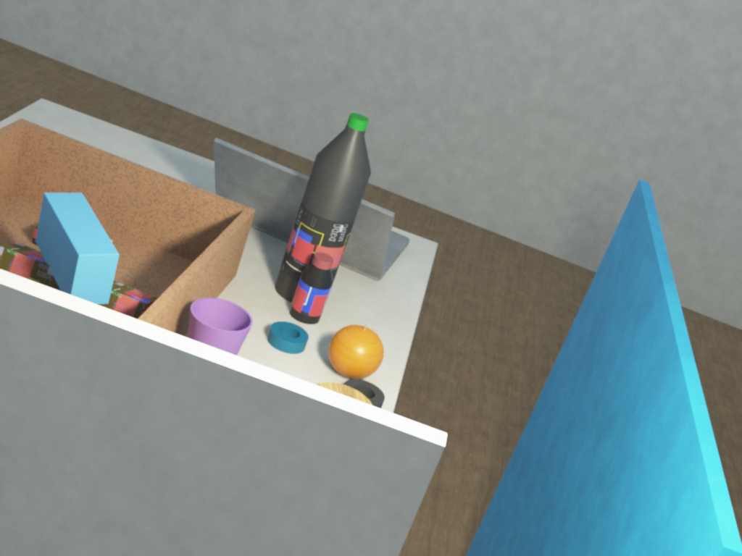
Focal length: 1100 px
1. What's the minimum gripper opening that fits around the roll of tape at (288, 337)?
0.2 ft
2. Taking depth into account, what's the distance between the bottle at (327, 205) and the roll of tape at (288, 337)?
0.7 ft
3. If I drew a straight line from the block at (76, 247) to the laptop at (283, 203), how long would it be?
1.8 ft
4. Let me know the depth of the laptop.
6.1 ft
